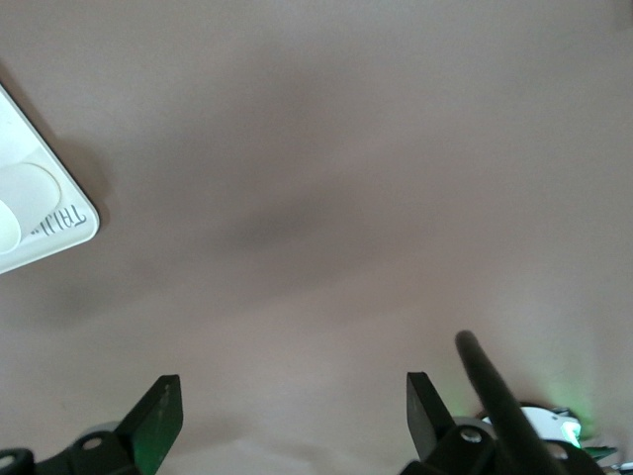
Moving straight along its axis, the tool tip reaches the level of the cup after 23.4 centimeters.
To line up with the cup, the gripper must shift left.
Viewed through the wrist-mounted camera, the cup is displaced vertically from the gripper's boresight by 8.1 centimeters up.
